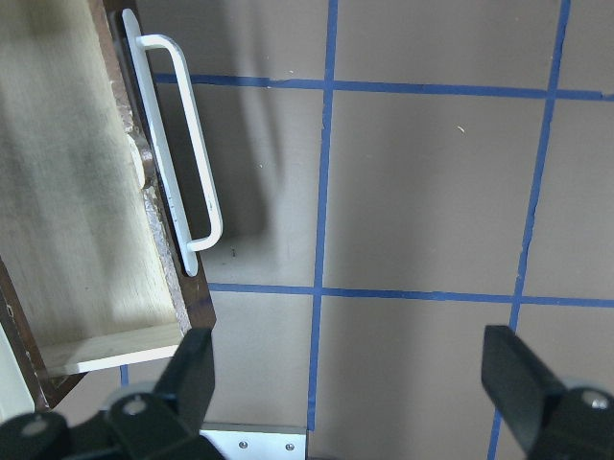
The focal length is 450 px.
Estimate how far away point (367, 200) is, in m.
0.499
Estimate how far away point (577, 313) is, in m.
0.538
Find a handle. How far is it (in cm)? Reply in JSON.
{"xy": [139, 42], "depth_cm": 32.5}
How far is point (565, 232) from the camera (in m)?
0.514
